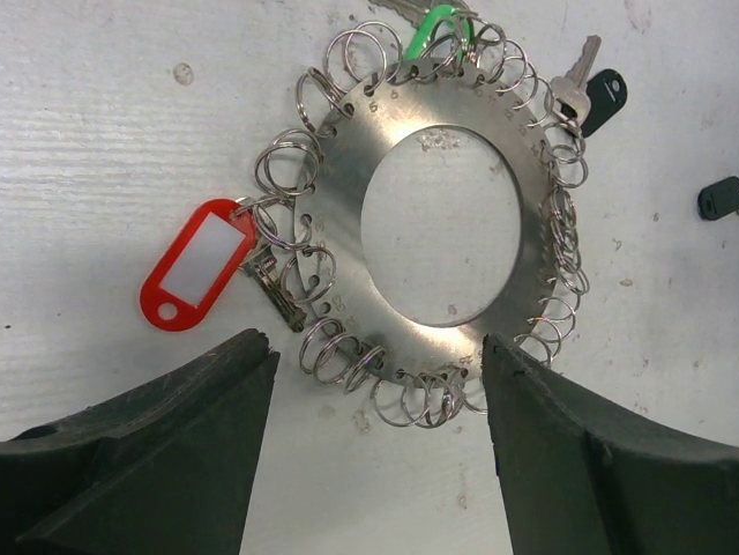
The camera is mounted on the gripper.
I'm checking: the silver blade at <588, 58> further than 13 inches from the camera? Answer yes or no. No
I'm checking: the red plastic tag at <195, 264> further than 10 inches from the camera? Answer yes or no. No
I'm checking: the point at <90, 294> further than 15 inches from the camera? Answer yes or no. No
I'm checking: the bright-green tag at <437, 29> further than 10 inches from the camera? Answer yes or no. No
